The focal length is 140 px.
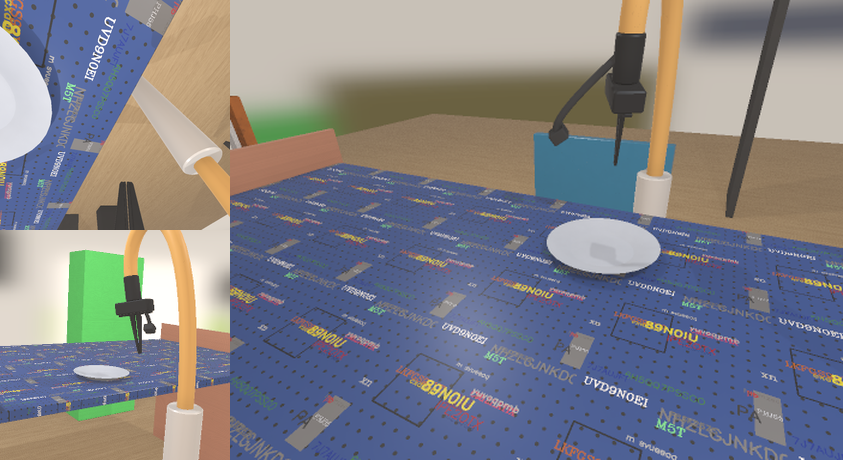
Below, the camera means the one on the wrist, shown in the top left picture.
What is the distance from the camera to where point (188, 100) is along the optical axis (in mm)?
1148

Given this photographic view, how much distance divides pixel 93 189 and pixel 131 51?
1766mm

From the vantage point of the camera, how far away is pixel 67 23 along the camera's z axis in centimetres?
13.4

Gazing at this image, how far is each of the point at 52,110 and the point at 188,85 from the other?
110.7 centimetres

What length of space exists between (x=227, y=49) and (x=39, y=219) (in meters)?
1.338

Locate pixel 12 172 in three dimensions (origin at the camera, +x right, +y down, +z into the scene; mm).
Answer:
(-174, 98, 233)

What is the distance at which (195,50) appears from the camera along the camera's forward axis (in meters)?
0.919

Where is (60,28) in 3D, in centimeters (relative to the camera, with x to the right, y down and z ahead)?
(-5.4, -8.5, 13.6)

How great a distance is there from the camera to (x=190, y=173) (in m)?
0.315

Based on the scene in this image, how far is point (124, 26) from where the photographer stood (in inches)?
5.73

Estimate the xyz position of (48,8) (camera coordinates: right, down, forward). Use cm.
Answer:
(-6.1, -9.7, 12.6)

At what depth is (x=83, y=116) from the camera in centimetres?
19.8

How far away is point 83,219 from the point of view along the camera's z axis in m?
2.037

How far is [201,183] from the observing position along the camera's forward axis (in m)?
2.122

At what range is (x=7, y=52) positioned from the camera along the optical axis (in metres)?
0.126
